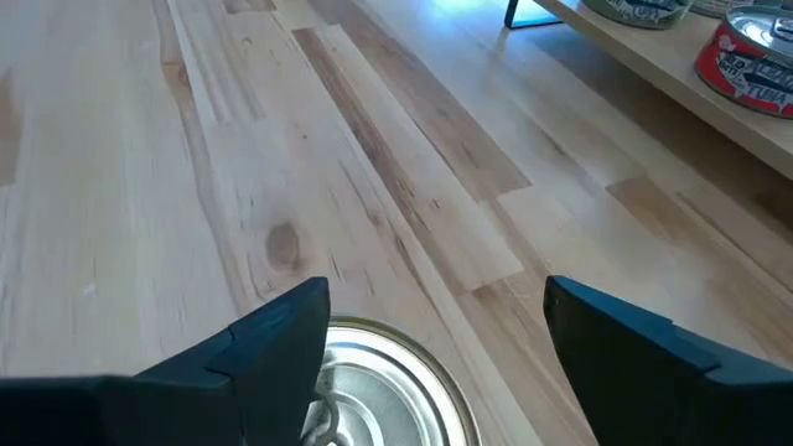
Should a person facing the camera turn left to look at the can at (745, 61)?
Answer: yes
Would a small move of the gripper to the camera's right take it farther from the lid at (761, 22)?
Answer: no
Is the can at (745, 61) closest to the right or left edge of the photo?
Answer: right
